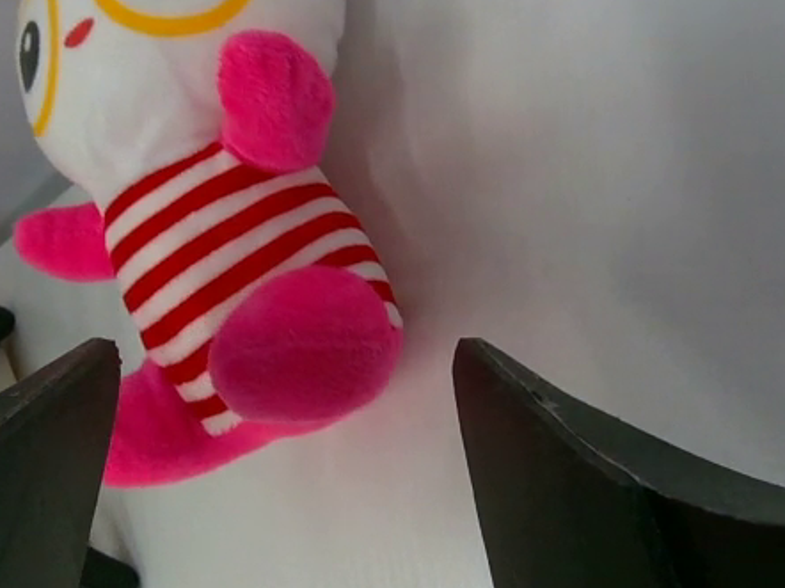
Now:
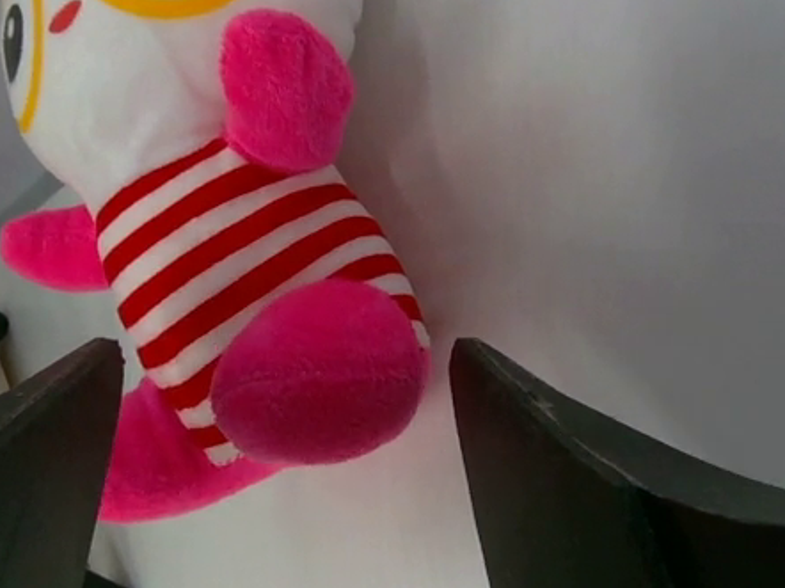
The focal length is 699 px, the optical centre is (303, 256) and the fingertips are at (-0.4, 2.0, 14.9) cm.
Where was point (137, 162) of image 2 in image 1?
[143, 163]
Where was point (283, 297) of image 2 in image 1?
[272, 280]
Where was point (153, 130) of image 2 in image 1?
[157, 134]
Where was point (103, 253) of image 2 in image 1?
[111, 245]
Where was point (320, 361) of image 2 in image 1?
[304, 332]
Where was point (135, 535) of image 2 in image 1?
[137, 514]
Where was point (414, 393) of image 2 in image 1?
[386, 363]
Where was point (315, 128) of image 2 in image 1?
[300, 134]
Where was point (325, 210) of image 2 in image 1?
[310, 205]
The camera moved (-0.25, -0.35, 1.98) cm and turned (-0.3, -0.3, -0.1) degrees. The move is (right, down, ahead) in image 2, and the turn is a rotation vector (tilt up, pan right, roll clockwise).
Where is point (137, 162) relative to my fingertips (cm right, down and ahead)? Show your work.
Same point in image 1: (143, 163)
Lens distortion: small, but there's too little parallax to triangulate reliably
Depth by eye ≈ 15.4 cm
Right of the camera = (x - centre x) × depth / focal length = (137 - 303) × 15.4 / 699 = -3.7 cm
Down from the camera = (y - centre y) × depth / focal length = (162 - 256) × 15.4 / 699 = -2.1 cm
Offset = (right, down, depth) - fingertips = (-3.7, -2.1, 15.4) - (-0.4, 2.0, 14.9) = (-3.3, -4.1, 0.5) cm
Would closing now pinch that exact spot? no
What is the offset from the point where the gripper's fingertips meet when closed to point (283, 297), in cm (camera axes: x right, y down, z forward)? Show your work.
Same point in image 1: (272, 280)
Lens distortion: small
Without the rotation = (272, 280) rotated by (0.3, 0.3, 0.1) degrees = (276, 276)
Parallax in y = 276 - 297 = -21 px
Pixels from centre = 276 - 256 = 20 px
Depth = (focal length × move down - pixels from centre × move ahead) / parallax = (699 × (-0.35) - 20 × 1.98) / (-21) = (-244.65 - 39.6) / (-21) = -284.25 / (-21) = 13.5 cm
Right of the camera = (x - centre x) × depth / focal length = (283 - 303) × 13.5 / 699 = -0.4 cm
Down from the camera = (y - centre y) × depth / focal length = (297 - 256) × 13.5 / 699 = 0.8 cm
Offset = (right, down, depth) - fingertips = (-0.4, 0.8, 13.5) - (-0.4, 2.0, 14.9) = (0.0, -1.2, -1.4) cm
Would closing now pinch that exact spot? maybe
